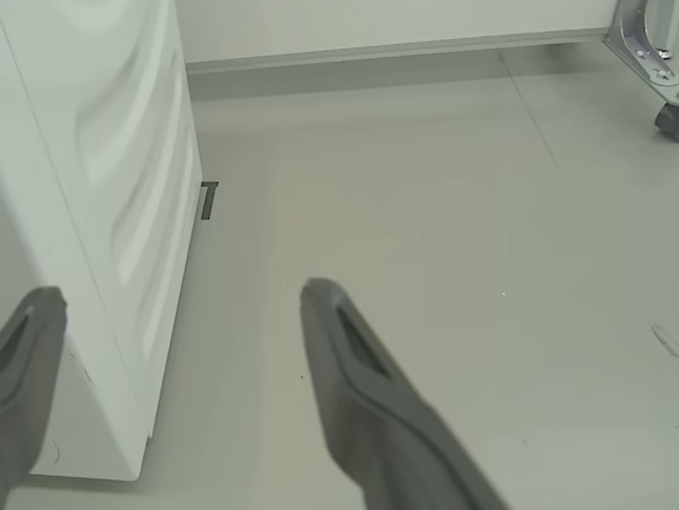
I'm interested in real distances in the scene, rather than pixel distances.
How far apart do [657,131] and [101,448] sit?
729 mm

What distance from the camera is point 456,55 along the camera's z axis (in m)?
0.919

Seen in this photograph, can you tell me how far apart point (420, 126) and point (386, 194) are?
0.138 meters

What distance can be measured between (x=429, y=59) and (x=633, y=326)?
0.474 meters

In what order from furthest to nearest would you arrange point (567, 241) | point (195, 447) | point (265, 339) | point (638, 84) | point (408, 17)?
point (638, 84) > point (408, 17) > point (567, 241) > point (265, 339) > point (195, 447)

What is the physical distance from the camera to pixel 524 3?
0.810 m

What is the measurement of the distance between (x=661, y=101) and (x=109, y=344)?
0.764 meters

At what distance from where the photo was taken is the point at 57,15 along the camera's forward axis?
295mm

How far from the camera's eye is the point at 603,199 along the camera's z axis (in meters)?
0.725

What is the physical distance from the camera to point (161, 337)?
0.514 m

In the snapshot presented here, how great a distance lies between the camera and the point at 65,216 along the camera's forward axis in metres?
0.310

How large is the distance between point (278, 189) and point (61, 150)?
1.374 feet

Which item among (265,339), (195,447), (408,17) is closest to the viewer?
(195,447)

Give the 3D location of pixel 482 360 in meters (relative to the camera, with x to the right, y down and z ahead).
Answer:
(0.118, 0.091, 0.573)

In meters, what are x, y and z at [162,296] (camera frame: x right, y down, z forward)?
(-0.156, 0.038, 0.519)

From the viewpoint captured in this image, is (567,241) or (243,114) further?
(243,114)

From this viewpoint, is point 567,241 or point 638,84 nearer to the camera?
point 567,241

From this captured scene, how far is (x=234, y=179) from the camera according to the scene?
28.47 inches

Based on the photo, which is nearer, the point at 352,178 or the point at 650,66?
the point at 352,178

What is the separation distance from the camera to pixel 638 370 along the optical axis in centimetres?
58.1

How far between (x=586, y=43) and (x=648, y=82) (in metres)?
0.171

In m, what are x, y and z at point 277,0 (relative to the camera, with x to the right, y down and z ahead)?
(-0.074, -0.313, 0.729)

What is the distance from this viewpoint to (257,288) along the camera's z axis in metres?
0.609
